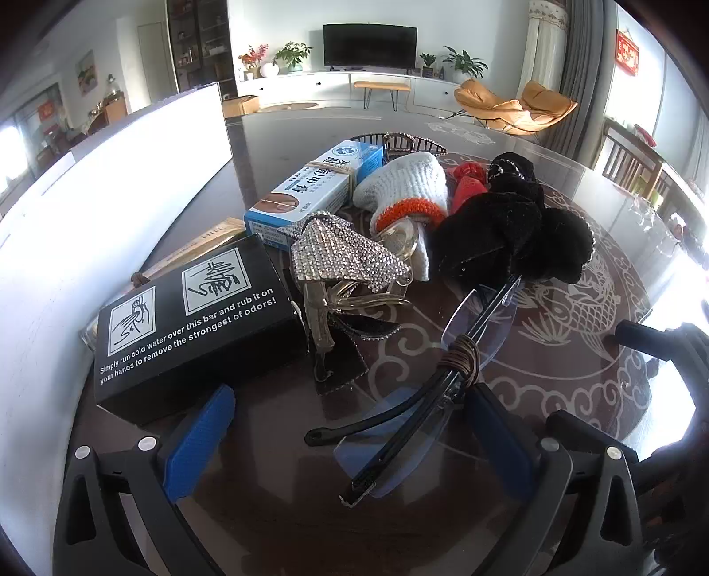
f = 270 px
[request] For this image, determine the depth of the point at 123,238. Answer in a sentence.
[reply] The distance between the lens and the point at 123,238 is 13.2 centimeters.
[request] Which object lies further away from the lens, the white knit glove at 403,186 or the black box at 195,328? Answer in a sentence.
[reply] Of the white knit glove at 403,186 and the black box at 195,328, the more distant from the viewpoint is the white knit glove.
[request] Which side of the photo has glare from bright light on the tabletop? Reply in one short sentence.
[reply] The glare is on the right side of the tabletop.
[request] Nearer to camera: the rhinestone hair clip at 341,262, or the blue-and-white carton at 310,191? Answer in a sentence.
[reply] Between the blue-and-white carton at 310,191 and the rhinestone hair clip at 341,262, the nearer to the camera turns out to be the rhinestone hair clip.
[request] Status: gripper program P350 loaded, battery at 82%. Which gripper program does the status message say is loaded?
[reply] Program P350
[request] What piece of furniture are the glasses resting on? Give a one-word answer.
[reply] Table
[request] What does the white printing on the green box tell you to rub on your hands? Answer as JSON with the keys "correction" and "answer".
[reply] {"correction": "The box with that white printing is black, not green.", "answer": "the bar"}
